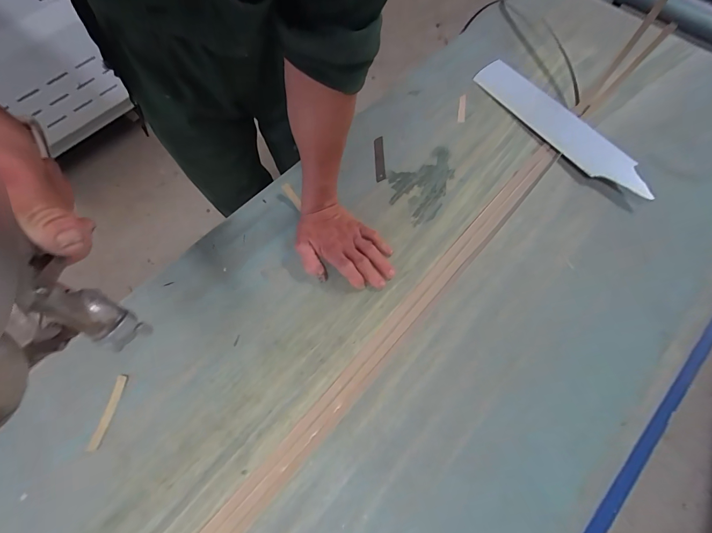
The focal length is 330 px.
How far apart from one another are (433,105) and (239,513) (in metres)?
0.75

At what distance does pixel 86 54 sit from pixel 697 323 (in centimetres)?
172.6

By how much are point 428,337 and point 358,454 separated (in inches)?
7.33

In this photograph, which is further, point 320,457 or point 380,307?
point 380,307

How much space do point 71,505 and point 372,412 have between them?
15.64 inches

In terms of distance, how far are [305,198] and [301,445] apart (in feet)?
1.16

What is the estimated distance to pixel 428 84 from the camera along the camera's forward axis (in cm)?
68.1

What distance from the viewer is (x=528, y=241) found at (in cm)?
57.0

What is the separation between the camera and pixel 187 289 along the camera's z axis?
52.9 cm

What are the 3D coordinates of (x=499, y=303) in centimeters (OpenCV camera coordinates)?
(22.7, 5.8, 52.3)

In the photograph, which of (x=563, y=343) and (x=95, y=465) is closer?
(x=95, y=465)

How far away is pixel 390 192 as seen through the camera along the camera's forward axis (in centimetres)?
59.5

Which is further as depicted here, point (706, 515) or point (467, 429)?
point (706, 515)

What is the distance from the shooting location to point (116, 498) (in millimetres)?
422

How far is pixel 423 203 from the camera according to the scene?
58.0cm

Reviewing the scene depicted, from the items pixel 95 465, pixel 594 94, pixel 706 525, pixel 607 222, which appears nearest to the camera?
pixel 95 465

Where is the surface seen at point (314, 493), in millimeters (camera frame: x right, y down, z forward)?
(-53, 290, 422)

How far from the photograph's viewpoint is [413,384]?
47.4 cm

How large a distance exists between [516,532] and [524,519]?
0.061ft

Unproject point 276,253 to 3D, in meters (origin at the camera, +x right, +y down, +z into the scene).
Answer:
(-0.132, -0.021, 0.552)

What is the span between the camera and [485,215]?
22.49 inches

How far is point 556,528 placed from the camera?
411 mm

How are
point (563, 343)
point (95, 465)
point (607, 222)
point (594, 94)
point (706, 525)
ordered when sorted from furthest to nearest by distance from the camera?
1. point (706, 525)
2. point (594, 94)
3. point (607, 222)
4. point (563, 343)
5. point (95, 465)
